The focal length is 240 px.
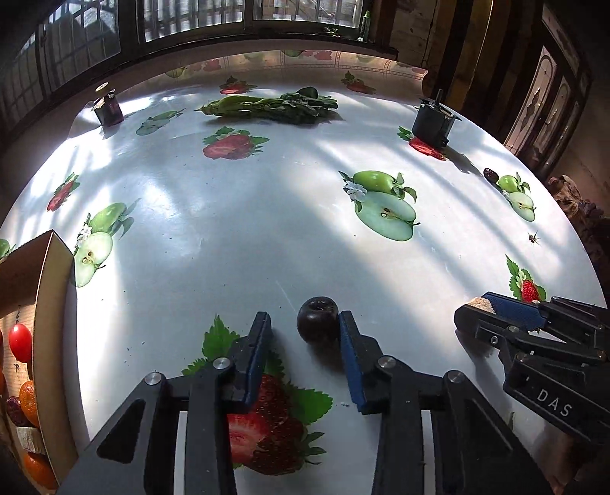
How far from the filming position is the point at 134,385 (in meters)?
0.096

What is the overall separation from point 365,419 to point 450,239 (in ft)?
0.534

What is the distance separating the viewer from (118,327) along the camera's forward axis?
0.373 feet

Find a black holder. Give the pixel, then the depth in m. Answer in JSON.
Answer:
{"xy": [432, 126], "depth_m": 0.266}

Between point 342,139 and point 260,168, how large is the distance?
0.117 m

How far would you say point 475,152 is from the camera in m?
0.301

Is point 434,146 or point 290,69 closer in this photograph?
point 434,146

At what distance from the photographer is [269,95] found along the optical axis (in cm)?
34.7

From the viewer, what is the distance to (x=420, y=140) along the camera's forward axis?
29.2 cm

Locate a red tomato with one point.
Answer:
(20, 342)

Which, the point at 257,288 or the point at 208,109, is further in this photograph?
the point at 208,109

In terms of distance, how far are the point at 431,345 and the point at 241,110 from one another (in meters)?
0.341

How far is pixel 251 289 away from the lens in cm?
13.9

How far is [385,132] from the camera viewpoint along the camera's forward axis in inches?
11.30

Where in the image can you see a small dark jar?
[108, 110]

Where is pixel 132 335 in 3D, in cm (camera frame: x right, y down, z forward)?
(-10.9, 5.0, 11.3)

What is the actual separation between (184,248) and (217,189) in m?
0.065

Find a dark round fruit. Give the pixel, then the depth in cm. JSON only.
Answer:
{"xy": [318, 324], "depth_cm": 11.2}

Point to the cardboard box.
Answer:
(45, 304)

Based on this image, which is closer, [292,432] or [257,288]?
[292,432]

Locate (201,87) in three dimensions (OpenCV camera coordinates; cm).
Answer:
(-22.1, -36.5, 37.0)

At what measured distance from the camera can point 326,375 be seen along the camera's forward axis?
115 mm
